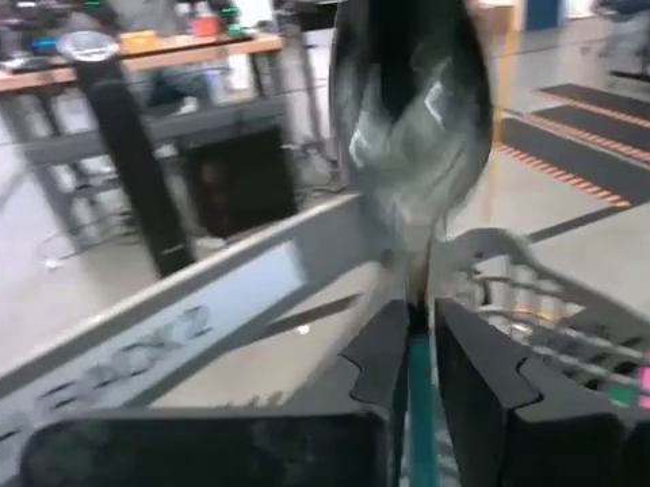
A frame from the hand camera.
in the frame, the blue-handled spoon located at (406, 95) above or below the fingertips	above
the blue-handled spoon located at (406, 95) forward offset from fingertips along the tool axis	0.021 metres
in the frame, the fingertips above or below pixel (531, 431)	above
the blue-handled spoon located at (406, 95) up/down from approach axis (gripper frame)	0.054 metres up
